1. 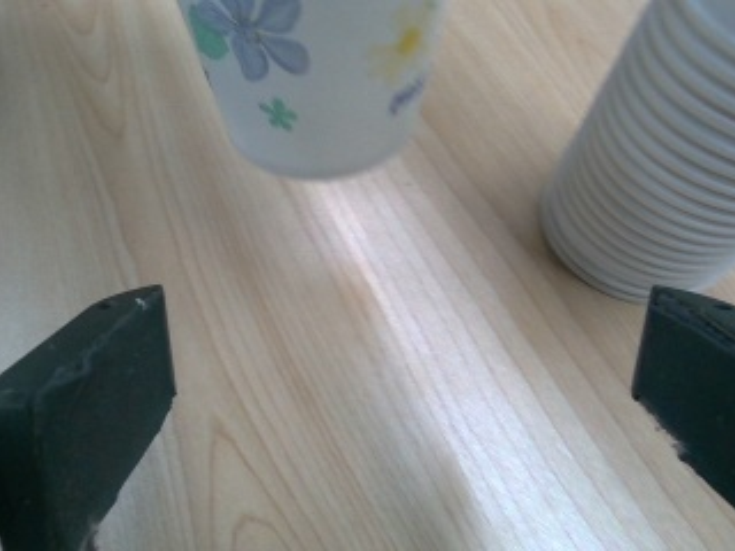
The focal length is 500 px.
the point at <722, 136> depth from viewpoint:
12.3 cm.
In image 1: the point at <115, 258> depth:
19.2 cm.
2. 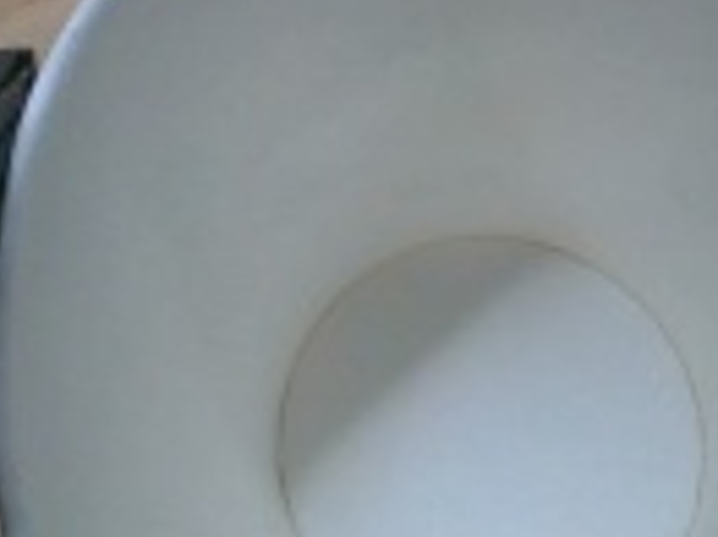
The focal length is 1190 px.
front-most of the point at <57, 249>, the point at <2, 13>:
The point at <57, 249>.
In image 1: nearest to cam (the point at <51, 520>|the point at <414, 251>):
The point at <51, 520>.
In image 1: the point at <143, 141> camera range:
22.0 cm.
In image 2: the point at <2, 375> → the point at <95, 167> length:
1.8 cm.
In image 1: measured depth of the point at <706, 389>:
7.6 cm.
